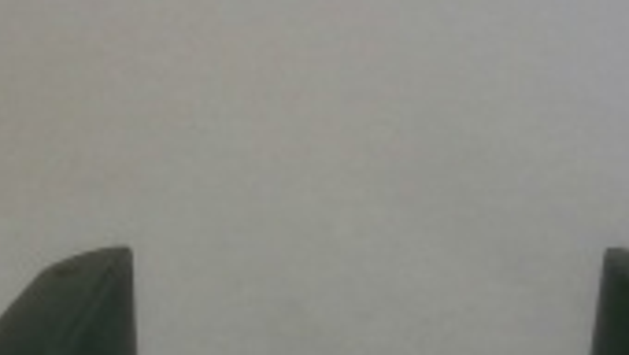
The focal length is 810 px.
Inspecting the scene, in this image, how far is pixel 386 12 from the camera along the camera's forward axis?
0.783 ft

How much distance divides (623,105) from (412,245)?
70 mm

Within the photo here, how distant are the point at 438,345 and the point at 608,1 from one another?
4.80 inches

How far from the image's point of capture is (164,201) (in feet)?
0.66

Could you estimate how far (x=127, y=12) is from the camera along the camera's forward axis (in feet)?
0.81

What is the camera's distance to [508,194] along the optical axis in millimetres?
195

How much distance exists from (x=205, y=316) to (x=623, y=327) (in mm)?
105

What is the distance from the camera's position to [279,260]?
187 millimetres

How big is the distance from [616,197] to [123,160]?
0.12 m

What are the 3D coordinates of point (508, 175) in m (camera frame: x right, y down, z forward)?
(0.047, 0.000, 0.199)

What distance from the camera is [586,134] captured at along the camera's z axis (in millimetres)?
205

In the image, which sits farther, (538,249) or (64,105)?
(64,105)

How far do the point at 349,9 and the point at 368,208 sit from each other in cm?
7.3

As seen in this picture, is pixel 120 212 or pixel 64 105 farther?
pixel 64 105

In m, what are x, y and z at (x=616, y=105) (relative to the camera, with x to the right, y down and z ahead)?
(0.077, -0.018, 0.211)

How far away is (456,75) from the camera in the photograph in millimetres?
221

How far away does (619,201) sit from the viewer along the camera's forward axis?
0.19 m

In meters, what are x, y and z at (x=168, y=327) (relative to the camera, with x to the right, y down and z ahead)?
(-0.033, 0.034, 0.178)

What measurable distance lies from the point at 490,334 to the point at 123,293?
101 mm

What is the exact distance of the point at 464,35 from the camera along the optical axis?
0.23 m

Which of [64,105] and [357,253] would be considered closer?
[357,253]
